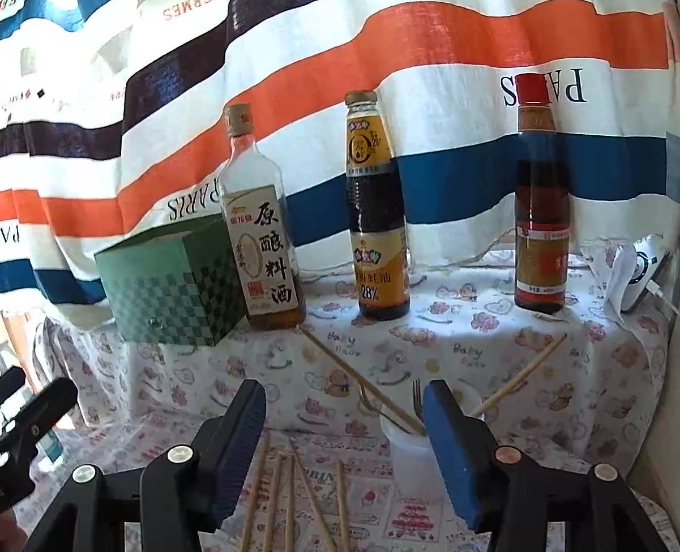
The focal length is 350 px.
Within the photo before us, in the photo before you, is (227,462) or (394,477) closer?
(227,462)

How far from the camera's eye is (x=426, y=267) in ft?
1.066

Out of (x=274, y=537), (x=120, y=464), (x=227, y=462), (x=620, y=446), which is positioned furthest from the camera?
(x=120, y=464)

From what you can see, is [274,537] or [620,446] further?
[620,446]

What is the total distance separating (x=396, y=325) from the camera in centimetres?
36.5

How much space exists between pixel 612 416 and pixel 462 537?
0.248m

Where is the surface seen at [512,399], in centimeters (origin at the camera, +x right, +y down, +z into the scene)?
(19.2, 13.5, 33.5)

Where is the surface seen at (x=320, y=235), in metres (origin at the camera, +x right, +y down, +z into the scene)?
(-0.024, -0.048, 0.417)

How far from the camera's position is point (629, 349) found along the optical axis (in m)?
0.273

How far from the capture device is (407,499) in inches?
11.83

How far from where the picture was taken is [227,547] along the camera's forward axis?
0.829 feet

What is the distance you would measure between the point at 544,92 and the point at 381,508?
17.99 inches

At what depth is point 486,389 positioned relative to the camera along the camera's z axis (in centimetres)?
33.5

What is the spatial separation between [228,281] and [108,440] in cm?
36.3

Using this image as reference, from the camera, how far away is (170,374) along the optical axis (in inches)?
17.71

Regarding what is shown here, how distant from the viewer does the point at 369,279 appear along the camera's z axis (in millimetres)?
369

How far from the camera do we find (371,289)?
0.373 metres

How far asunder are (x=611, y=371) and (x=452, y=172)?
27.9cm

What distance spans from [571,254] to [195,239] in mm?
479

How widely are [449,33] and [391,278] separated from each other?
25.5cm

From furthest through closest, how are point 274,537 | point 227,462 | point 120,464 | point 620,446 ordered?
1. point 120,464
2. point 620,446
3. point 274,537
4. point 227,462

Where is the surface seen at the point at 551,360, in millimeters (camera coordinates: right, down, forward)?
(224, 87, 310)

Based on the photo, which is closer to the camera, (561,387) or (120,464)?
(561,387)
